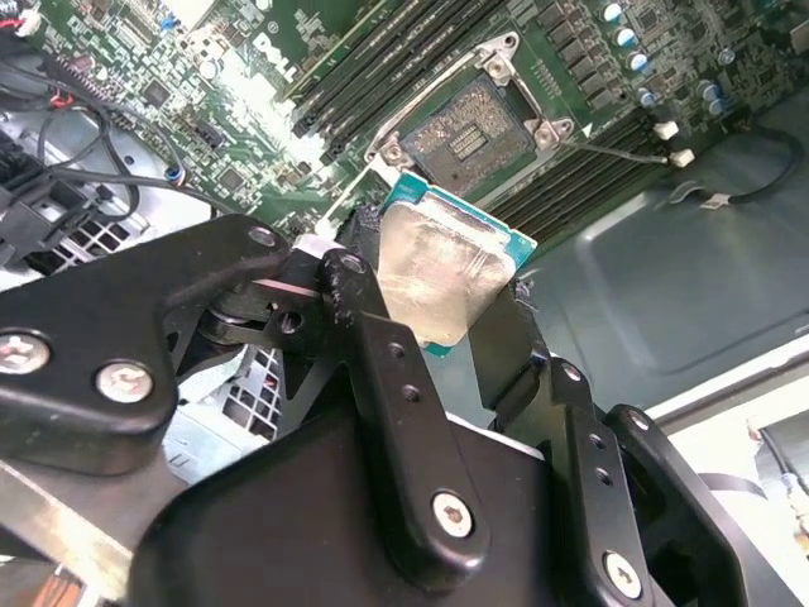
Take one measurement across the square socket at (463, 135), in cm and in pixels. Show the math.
Actual span ≈ 4.8 cm
Edges: (442, 106), (493, 174)
Span in the image = √((493 - 442)² + (174 - 106)²) = 85 px
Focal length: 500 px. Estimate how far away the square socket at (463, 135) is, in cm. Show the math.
Distance = focal length × actual span / span in the image = 500 × 4.8 / 85 = 28.2 cm
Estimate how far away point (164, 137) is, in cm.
28.4
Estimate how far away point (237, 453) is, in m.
0.320
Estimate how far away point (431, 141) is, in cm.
28.0
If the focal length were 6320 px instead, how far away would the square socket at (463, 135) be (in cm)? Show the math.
Distance = focal length × actual span / span in the image = 6320 × 4.8 / 85 = 356.9 cm
